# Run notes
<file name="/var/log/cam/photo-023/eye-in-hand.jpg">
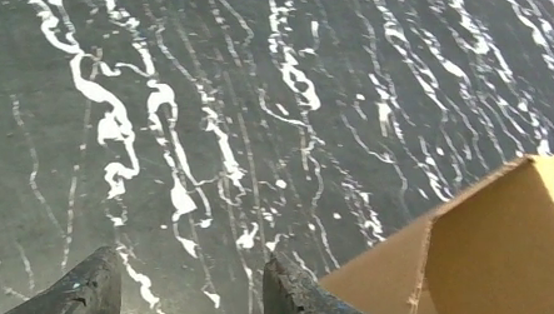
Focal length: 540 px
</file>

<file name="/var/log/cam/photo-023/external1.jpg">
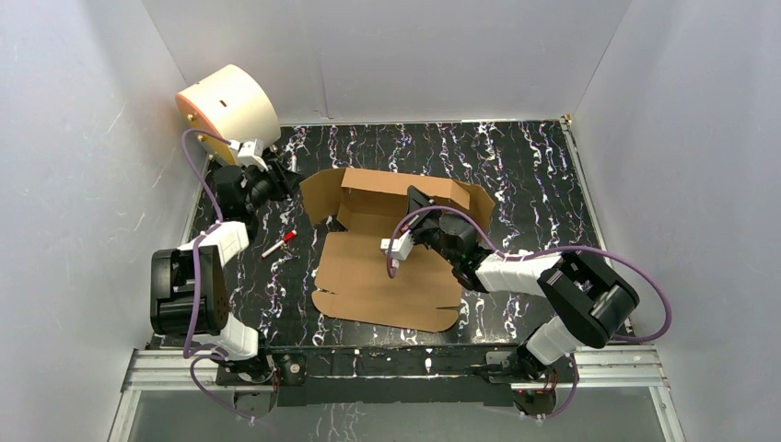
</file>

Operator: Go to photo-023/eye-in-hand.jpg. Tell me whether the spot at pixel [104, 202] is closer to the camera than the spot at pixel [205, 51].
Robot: Yes
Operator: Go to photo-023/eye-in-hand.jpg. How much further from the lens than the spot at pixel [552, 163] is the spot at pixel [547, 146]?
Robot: Roughly 41.4 cm.
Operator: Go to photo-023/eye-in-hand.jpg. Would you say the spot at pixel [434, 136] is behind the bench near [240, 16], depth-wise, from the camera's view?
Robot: Yes
